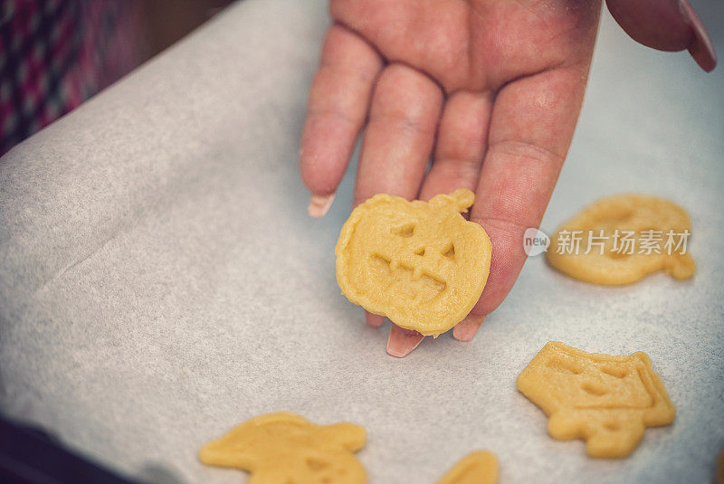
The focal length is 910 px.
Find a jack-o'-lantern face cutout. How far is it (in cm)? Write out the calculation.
Position in the image: (414, 260)
Opposite edges: (335, 250), (489, 270)
Apparent span = √((489 - 335)² + (270 - 250)²) = 155 px
True span ≈ 4.8 cm
Distance from the camera = focal length · true span / apparent span = 910 · 4.8 / 155 = 28.2 cm
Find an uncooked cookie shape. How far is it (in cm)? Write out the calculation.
Position in the image: (596, 396)
Opposite edges: (520, 374), (672, 420)
Apparent span = √((672 - 520)² + (420 - 374)²) = 159 px
True span ≈ 4.6 cm
Distance from the camera = focal length · true span / apparent span = 910 · 4.6 / 159 = 26.3 cm
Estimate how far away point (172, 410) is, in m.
0.26
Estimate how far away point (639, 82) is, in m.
0.41
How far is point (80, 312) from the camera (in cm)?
27.0
